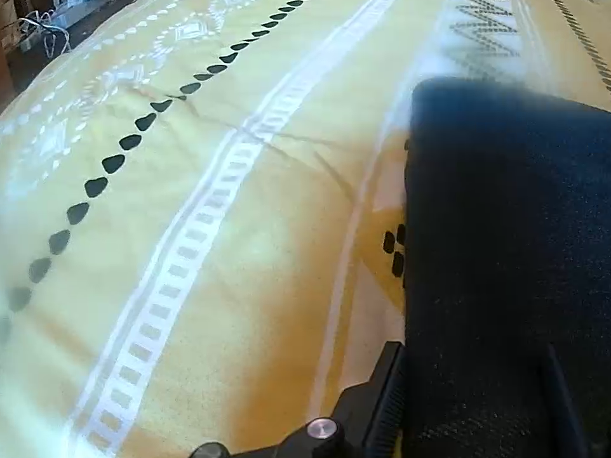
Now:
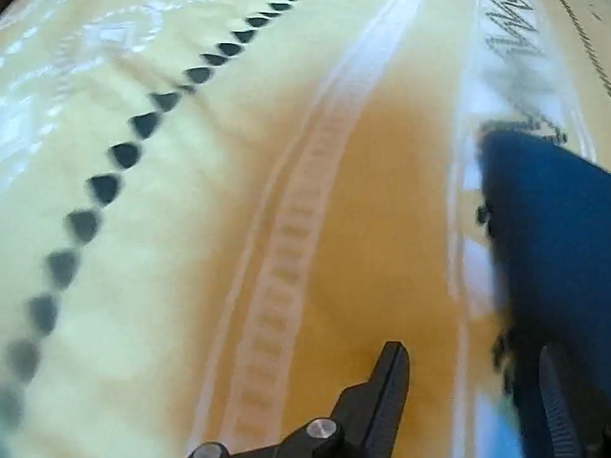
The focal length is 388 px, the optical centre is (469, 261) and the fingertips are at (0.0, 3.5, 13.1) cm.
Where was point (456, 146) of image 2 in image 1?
[393, 104]
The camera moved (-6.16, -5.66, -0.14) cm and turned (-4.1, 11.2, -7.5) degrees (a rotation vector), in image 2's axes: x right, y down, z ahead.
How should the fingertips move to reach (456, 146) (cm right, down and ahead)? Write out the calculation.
Same point in image 1: (393, 104)
Lens distortion: significant, but it mostly cancels in the depth
Without the rotation = (393, 104) rotated by (4.1, -11.2, 7.5) degrees = (332, 46)
Parallax in x = 332 − 456 = -124 px
Pixels from centre = 332 − 469 = -137 px
Depth = (focal length × move right − pixels from centre × move ahead) / parallax = (388 × (-6.16) − (-137) × (-0.14)) / (-124) = (-2390.08 − 19.18) / (-124) = -2409.26 / (-124) = 19.4 cm
Right of the camera ≈ -0.6 cm
Down from the camera ≈ -6.0 cm
From the fingertips = (right, down, depth) − fingertips = (-0.6, -6.0, 19.4) − (0.0, 3.5, 13.1) = (-0.6, -9.5, 6.3) cm
Would closing now pinch that exact spot? no
